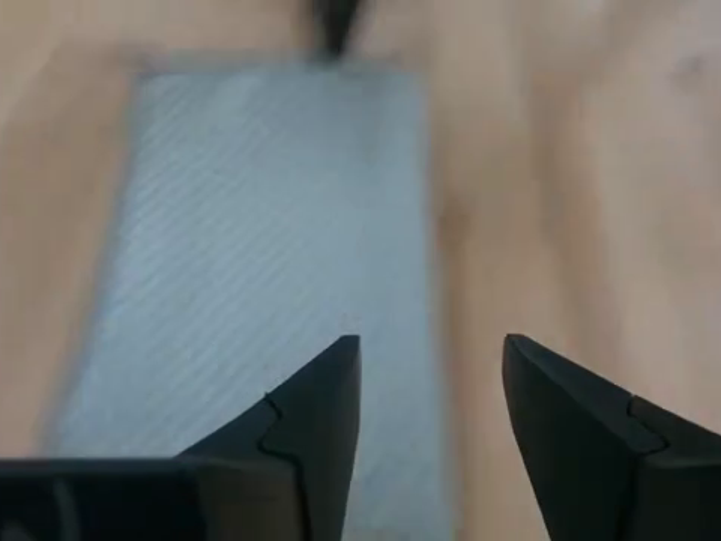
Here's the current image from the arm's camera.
Distance from camera: which is greater, the spot at (427, 340) or the spot at (18, 87)? Tell me briefly. Looks like the spot at (18, 87).
What's the range from the camera to the spot at (714, 383)? (in centimeters) Answer in a sentence. The camera is 17.0 cm from the spot at (714, 383).
Depth reading at the spot at (146, 163)? (in centimeters) Answer in a sentence. The spot at (146, 163) sits about 21.0 cm away.
